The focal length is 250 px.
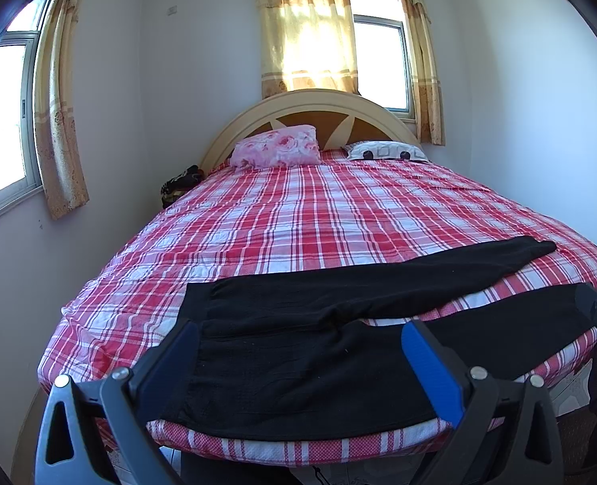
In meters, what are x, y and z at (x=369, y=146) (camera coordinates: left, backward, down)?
(-0.491, -1.564, -0.671)

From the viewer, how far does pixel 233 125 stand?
5.760 ft

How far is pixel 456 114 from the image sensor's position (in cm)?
172.6

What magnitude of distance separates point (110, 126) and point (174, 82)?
70.9 cm

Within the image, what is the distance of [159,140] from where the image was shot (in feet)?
5.878

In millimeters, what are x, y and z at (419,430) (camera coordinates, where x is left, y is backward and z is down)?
(-132, -181, 202)

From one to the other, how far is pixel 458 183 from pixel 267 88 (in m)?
1.536

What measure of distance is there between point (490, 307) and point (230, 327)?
0.394m

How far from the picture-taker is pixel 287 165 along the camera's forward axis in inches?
54.45

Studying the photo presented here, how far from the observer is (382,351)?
10.45 inches

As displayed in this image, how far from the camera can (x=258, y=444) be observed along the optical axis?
18.6 centimetres

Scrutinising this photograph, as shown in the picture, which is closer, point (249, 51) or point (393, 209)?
point (393, 209)

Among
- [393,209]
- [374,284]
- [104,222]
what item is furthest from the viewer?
[104,222]

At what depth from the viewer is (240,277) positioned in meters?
0.429

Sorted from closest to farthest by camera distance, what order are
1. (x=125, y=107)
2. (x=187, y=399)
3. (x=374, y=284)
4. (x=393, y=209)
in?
(x=187, y=399) < (x=374, y=284) < (x=393, y=209) < (x=125, y=107)

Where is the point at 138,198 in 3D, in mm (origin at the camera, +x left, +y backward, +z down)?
(1302, -1659, -372)

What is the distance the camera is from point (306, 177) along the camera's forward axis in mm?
1128

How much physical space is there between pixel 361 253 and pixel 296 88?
172.1cm

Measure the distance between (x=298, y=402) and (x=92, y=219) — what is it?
1.589 metres

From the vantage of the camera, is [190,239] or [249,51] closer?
[190,239]

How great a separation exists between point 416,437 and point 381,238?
1.431ft

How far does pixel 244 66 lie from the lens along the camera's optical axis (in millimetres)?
1585
